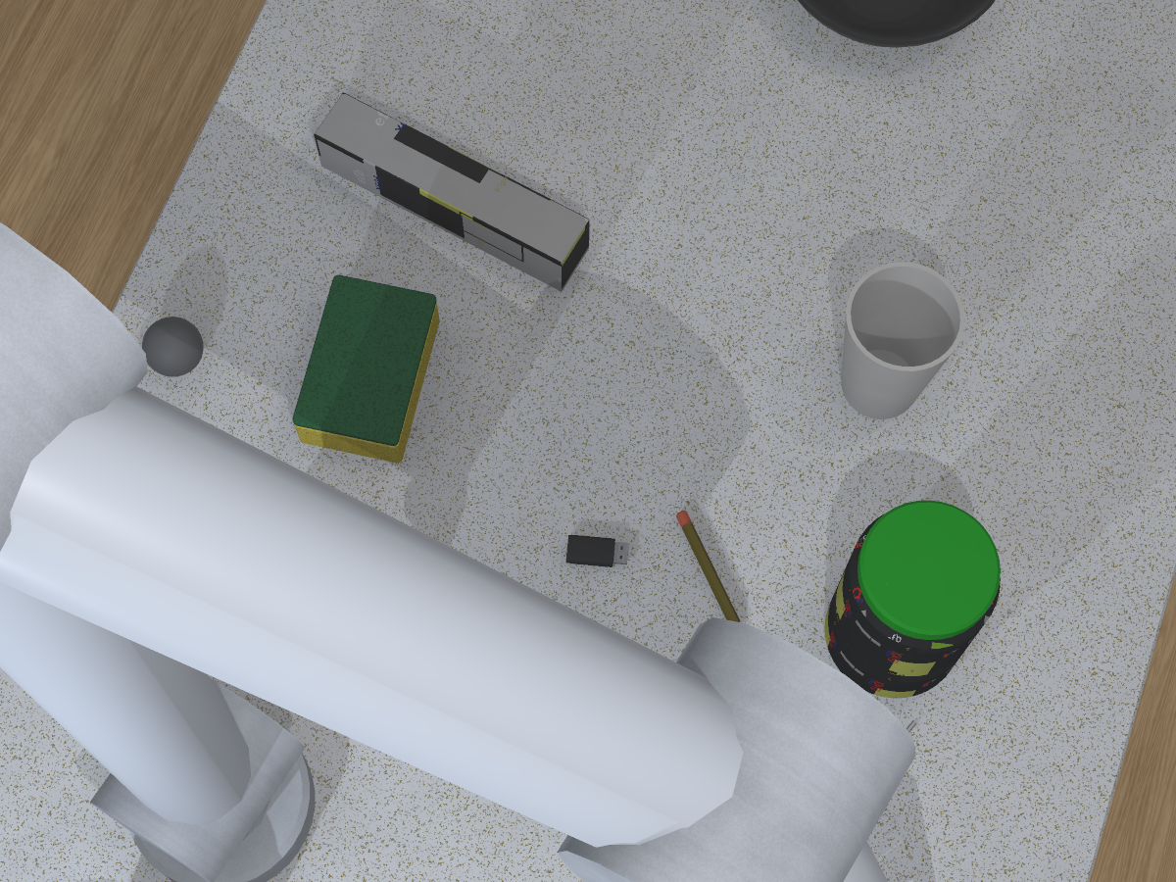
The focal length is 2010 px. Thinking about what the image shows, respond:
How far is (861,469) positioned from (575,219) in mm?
251

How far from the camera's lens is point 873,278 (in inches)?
49.44

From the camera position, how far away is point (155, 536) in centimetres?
53.8

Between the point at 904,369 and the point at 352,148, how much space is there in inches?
15.84

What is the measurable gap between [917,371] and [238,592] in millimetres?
747

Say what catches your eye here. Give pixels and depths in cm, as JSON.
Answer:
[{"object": "pencil", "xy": [707, 566], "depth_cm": 129.3}, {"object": "sponge", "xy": [367, 368], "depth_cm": 130.4}]

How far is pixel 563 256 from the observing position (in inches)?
52.16

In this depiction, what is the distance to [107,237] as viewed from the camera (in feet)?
7.702

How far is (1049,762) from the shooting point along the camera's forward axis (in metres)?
1.258

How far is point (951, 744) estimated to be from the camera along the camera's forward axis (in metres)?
1.262

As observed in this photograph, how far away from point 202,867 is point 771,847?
57.1 cm

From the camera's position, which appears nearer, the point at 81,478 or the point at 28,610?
the point at 81,478

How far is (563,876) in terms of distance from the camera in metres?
1.232

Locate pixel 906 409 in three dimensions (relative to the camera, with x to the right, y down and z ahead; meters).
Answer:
(0.210, -0.021, 1.328)

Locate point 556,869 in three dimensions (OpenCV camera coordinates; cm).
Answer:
(-2.0, 26.3, 123.4)

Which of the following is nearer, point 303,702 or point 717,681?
point 303,702

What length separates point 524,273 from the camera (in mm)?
1372

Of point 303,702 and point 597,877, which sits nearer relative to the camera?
point 303,702
